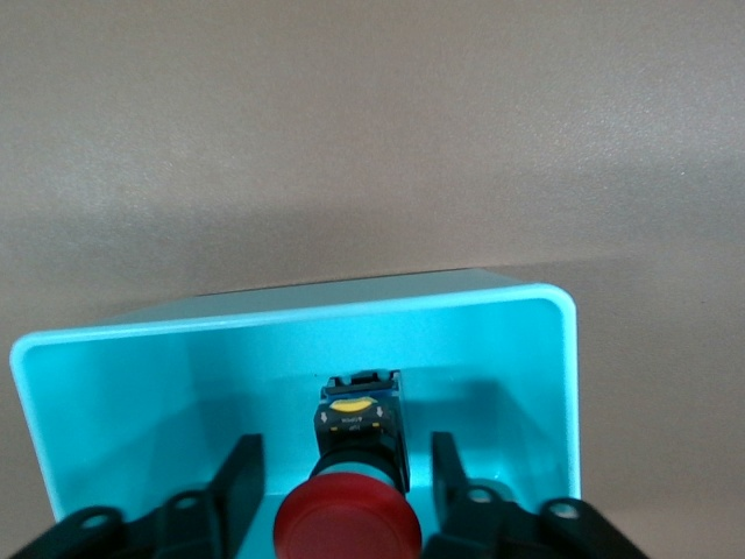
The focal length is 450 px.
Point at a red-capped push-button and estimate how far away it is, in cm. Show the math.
Pixel: (348, 526)
Edges: (277, 515), (414, 515)
Apparent span = 414 − 277 = 137 px
Real span ≈ 3.4 cm
Depth = focal length × real span / apparent span = 450 × 3.4 / 137 = 11.2 cm
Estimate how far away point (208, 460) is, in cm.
19.5
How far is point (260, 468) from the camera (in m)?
0.15
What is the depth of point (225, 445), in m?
0.19
